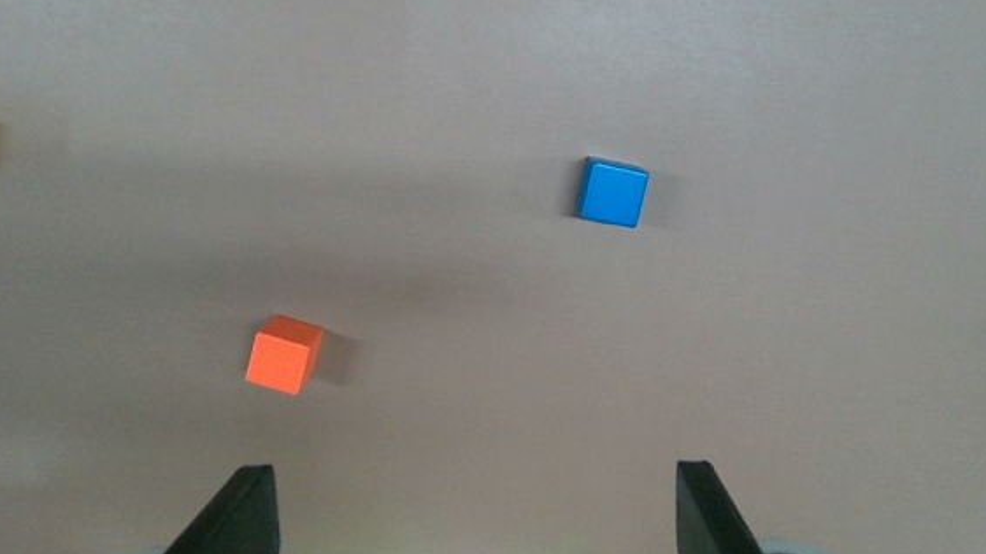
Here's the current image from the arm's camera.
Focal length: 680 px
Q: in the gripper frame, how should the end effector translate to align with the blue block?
Before approaching the blue block, the arm must first move 93 millimetres to the right and 39 millimetres up.

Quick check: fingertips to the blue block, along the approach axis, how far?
Along the gripper's pointing direction, the blue block lies ahead of the fingertips by 426 millimetres.

